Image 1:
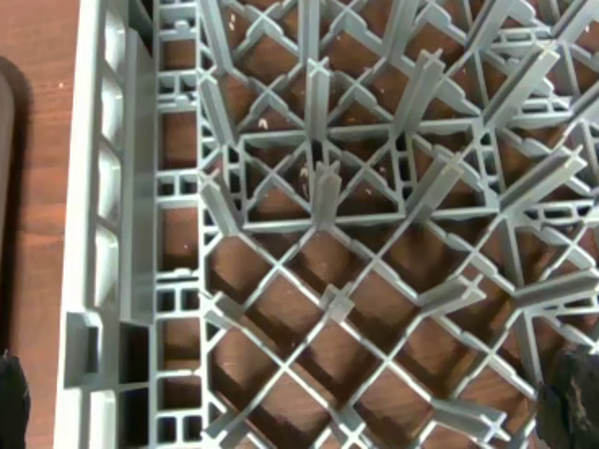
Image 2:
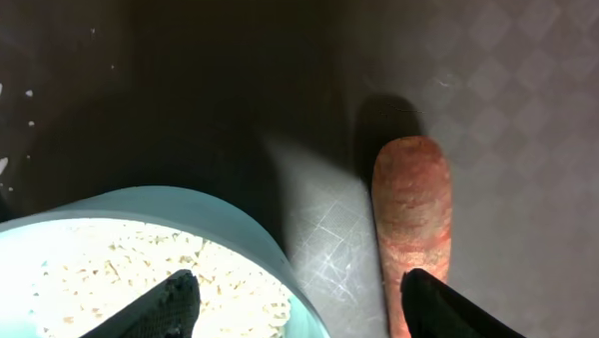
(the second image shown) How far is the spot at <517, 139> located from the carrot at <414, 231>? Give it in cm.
Approx. 6.1cm.
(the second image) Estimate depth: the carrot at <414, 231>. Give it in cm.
Approx. 10.6cm.
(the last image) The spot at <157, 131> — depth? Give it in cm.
Approx. 11.2cm.
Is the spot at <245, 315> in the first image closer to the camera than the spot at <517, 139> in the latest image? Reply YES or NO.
NO.
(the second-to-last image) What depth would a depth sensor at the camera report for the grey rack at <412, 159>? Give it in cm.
Approx. 31.0cm.
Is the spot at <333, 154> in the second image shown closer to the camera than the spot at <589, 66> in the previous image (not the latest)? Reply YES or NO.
YES.
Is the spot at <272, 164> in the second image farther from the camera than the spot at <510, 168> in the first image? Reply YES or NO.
NO.
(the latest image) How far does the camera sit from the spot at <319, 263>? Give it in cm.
Approx. 13.5cm.
